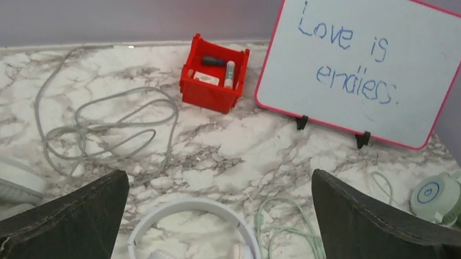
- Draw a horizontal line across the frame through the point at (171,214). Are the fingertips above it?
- yes
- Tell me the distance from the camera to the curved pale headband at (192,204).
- about 0.527 metres
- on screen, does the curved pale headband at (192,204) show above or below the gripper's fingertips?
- below
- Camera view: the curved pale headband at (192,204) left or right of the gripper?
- left
